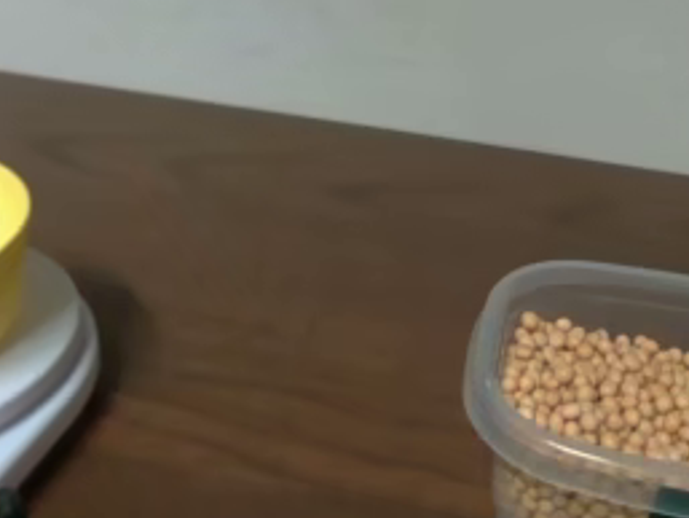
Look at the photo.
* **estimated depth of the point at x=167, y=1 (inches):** 24.1
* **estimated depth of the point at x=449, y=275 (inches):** 17.8
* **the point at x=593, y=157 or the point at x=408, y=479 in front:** point at x=408, y=479
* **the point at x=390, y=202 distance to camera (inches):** 20.4
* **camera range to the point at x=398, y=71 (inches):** 23.4
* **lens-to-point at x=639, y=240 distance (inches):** 19.1
